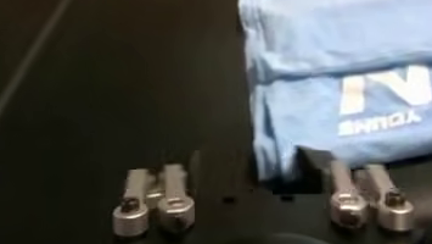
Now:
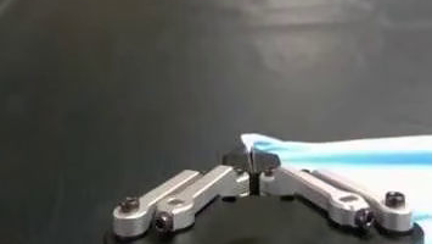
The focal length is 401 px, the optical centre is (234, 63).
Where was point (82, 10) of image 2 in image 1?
out of view
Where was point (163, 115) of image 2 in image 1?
[198, 3]
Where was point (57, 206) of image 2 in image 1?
[146, 48]
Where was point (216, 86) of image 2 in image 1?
out of view
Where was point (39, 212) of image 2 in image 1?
[137, 51]
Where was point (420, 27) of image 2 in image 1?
out of view
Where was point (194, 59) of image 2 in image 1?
out of view
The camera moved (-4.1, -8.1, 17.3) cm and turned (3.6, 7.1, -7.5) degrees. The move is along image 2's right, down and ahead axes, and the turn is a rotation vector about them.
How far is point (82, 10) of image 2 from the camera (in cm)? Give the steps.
Same point in image 1: out of view, so can't triangulate
Estimated depth ≈ 38.7 cm
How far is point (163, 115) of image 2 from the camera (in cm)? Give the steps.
Same point in image 1: (198, 3)
Lens distortion: small
Without the rotation = (198, 3) rotated by (-3.6, -7.1, 7.5) degrees = (154, 20)
Shift in y = 20 − 115 = -95 px
Pixels from centre = 20 − 63 = -43 px
Depth = (focal length × move down − pixels from centre × move ahead) / shift = (401 × (-8.1) − (-43) × 17.3) / (-95) = (-3248.1 − (-743.9)) / (-95) = -2504.2 / (-95) = 26.4 cm
